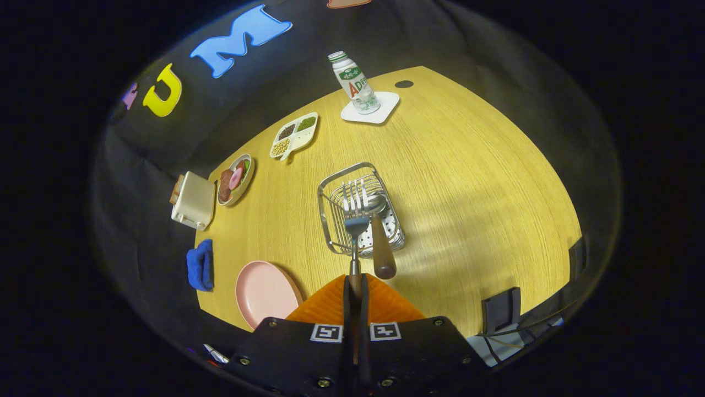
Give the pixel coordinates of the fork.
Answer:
[356, 212]

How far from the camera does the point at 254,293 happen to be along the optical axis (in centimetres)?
29.8

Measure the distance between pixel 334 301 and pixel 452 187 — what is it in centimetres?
22.5

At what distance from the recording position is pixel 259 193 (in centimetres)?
44.0

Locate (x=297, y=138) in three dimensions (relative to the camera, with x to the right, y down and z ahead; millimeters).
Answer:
(-167, -213, 450)

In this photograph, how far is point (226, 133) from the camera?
0.587 meters

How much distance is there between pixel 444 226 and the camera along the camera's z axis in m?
0.220

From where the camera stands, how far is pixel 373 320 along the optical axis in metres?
0.078

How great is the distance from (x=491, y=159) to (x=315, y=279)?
1.189ft

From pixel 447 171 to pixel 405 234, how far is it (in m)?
0.126

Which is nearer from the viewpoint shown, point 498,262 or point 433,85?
point 498,262

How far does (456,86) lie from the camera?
0.317 m

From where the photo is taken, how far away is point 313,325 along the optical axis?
2.56 inches

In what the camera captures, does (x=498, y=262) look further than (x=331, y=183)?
No

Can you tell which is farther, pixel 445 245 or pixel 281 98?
pixel 281 98

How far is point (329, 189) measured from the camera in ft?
1.105

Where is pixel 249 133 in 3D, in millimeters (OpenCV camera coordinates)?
(-470, -363, 627)

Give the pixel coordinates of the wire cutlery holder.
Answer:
(330, 218)

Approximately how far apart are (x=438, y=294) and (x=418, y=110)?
394 mm
